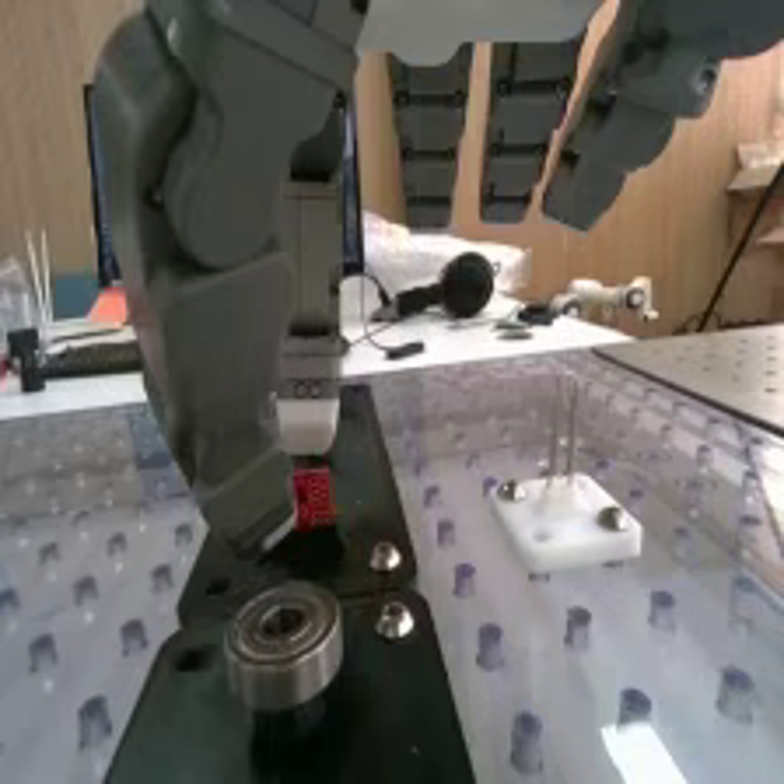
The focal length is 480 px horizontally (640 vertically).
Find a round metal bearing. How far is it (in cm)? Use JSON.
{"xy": [285, 645], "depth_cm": 9.1}
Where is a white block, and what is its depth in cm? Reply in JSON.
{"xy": [565, 523], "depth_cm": 15.5}
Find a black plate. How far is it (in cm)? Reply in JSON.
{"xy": [393, 701], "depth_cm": 9.9}
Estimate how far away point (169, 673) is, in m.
0.109
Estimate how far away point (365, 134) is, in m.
2.534
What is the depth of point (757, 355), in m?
0.338
